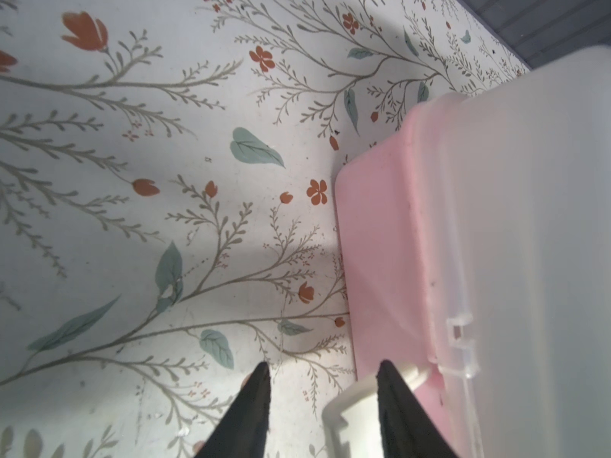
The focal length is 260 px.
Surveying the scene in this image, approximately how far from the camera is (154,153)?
0.125 meters

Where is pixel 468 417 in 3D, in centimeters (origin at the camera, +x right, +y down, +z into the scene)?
(6.3, 6.8, 9.4)

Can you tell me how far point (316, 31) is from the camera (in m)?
0.180

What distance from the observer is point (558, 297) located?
7.5 centimetres

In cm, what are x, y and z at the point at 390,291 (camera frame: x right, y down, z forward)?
(4.4, 3.0, 12.9)

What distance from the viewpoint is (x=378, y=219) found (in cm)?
13.4

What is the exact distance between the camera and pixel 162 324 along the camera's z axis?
0.121 m

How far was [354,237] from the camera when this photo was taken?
0.155 meters

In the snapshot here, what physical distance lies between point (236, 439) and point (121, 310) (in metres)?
0.081

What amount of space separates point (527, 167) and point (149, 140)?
0.153 m

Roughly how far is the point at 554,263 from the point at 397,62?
20.9cm

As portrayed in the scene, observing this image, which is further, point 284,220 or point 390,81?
point 390,81

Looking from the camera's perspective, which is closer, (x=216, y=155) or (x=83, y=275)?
(x=83, y=275)

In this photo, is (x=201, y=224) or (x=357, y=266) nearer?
(x=201, y=224)

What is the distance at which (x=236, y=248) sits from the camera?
0.458 feet

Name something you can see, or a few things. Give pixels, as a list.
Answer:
- white latch [347,408]

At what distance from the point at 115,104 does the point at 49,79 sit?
2.1 cm

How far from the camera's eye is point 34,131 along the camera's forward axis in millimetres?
107
